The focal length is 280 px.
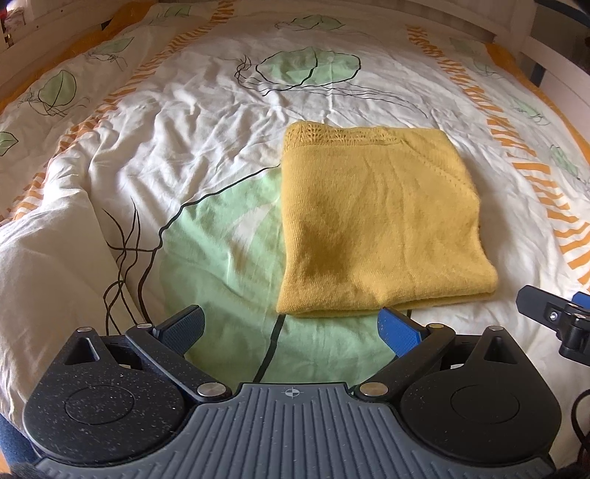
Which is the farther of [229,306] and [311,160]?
[311,160]

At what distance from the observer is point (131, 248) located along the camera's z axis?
0.228 m

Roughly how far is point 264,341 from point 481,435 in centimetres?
16.0

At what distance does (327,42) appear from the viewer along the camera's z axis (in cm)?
60.5

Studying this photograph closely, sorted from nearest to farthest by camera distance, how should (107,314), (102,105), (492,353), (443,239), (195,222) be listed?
(492,353), (107,314), (443,239), (195,222), (102,105)

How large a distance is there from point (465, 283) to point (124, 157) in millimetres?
403

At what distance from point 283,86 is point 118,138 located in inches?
11.55

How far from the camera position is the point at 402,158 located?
0.846ft

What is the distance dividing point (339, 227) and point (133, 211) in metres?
0.205

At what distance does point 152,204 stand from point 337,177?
185 millimetres

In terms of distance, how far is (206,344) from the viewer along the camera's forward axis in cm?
18.1

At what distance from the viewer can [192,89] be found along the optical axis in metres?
0.413

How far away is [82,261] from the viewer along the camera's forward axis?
16.6 cm

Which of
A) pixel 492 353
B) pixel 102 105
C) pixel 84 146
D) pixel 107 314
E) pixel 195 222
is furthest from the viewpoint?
pixel 102 105

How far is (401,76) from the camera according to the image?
0.475m

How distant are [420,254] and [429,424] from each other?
0.582 feet

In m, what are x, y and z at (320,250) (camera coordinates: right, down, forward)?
(0.021, 0.003, 0.200)

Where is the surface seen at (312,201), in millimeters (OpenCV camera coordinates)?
(17, -36, 218)

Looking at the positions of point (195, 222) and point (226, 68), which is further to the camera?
point (226, 68)

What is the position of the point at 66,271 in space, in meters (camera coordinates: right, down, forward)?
(-0.159, 0.018, 0.145)

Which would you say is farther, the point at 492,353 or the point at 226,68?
the point at 226,68

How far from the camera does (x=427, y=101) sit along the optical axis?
42.0cm

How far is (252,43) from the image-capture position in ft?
1.960
